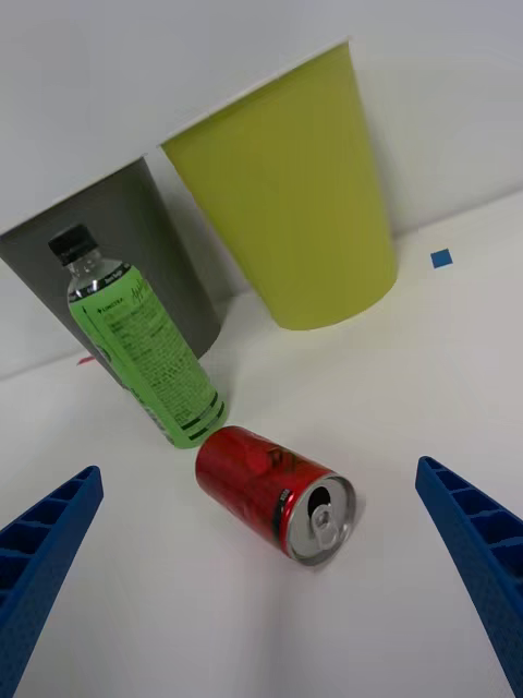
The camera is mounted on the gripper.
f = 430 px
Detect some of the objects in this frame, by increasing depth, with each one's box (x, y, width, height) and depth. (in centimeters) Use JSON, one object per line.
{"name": "red soda can", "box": [196, 426, 159, 139], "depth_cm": 22.1}
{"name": "green bottle", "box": [49, 225, 178, 223], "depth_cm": 31.8}
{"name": "yellow bin", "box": [162, 44, 235, 285], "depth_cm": 36.6}
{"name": "gray bin", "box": [0, 159, 220, 216], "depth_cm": 43.4}

